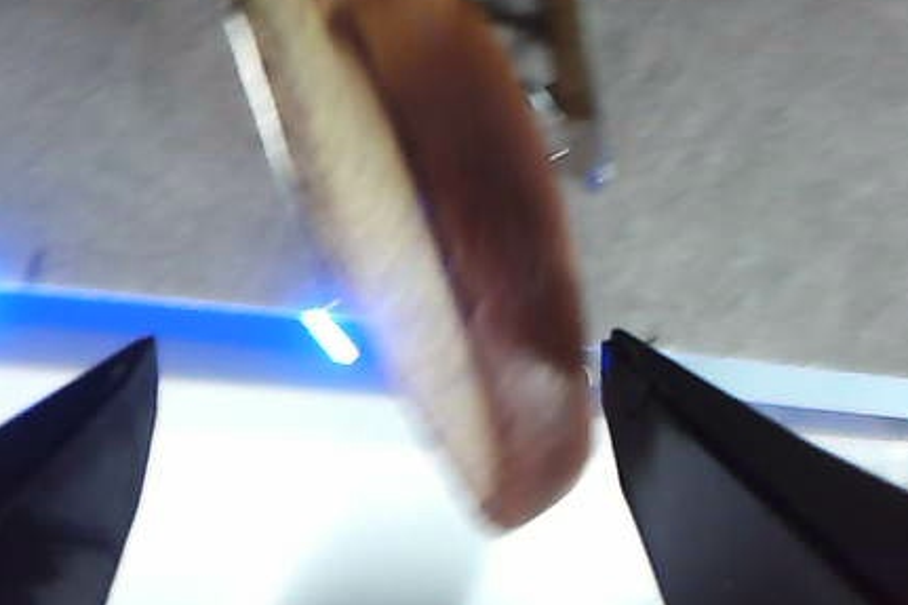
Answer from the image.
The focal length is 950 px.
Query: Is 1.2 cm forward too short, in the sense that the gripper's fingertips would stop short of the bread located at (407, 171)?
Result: yep
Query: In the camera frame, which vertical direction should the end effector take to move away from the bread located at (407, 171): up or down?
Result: down
